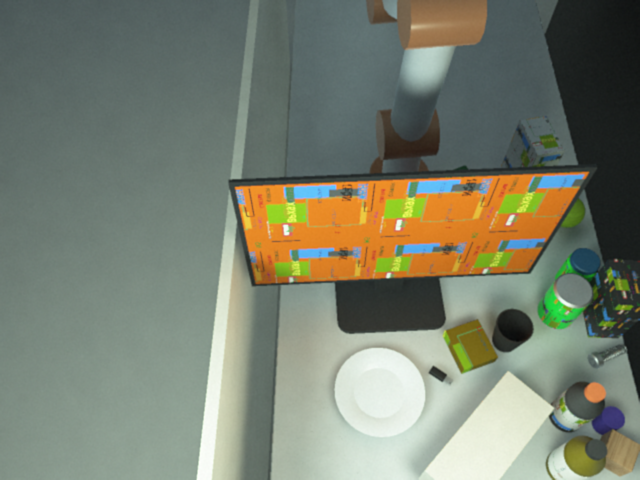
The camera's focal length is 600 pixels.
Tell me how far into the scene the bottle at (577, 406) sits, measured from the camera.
about 40.3 inches
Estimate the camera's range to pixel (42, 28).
about 105.8 inches
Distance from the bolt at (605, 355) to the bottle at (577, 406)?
about 7.4 inches
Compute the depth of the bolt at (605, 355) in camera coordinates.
about 45.8 inches
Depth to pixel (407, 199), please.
about 37.6 inches
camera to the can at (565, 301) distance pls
about 44.4 inches
